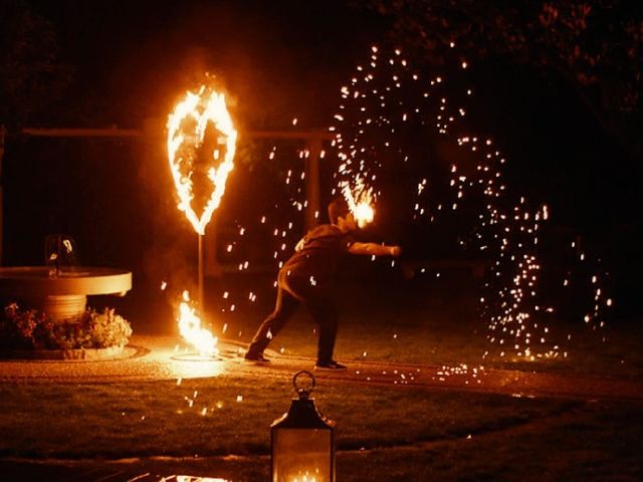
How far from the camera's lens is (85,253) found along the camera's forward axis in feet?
76.5

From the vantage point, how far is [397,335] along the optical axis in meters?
16.6

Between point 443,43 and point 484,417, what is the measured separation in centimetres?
569

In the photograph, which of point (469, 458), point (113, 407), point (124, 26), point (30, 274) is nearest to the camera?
point (469, 458)

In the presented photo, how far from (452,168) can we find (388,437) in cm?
581

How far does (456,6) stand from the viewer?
45.3ft

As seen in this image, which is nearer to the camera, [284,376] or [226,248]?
[284,376]

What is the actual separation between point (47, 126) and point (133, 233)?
2.92 meters

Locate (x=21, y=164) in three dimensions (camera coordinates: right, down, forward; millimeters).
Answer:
(-5633, -1444, 23891)

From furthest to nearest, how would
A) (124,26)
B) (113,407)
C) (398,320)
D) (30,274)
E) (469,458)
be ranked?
(124,26) > (398,320) > (30,274) > (113,407) > (469,458)

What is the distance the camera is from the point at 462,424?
34.2 ft

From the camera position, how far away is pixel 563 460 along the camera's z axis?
9250 mm

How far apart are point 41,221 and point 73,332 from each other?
33.1 ft

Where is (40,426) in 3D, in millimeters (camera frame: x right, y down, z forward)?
(-2251, 1486, 10195)

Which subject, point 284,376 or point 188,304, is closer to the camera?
point 284,376

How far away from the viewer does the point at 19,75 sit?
715 inches

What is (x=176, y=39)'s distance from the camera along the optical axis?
895 inches

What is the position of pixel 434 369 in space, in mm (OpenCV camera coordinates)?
(1211, 1372, 13625)

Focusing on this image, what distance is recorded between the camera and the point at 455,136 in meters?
14.8

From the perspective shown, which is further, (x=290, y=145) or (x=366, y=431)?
(x=290, y=145)

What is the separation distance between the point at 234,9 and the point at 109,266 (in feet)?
17.3

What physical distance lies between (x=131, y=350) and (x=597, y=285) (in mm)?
9241

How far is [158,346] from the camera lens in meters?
15.1
